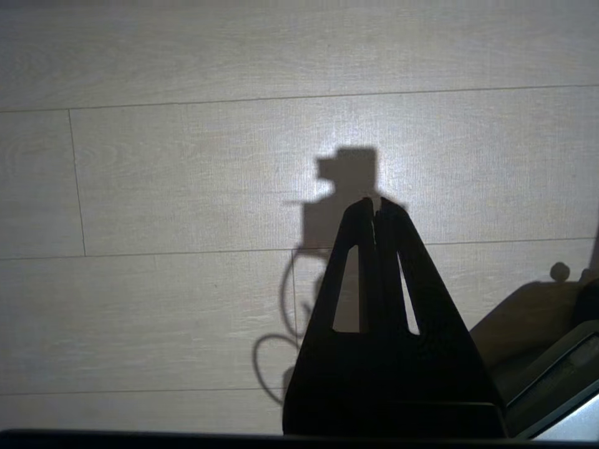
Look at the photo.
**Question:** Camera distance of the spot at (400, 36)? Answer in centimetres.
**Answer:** 50.4 centimetres.

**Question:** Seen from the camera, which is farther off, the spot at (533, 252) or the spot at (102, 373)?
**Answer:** The spot at (102, 373).

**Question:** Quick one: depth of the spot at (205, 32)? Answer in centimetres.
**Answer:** 53.4 centimetres.

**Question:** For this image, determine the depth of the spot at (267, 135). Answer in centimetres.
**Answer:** 53.8 centimetres.

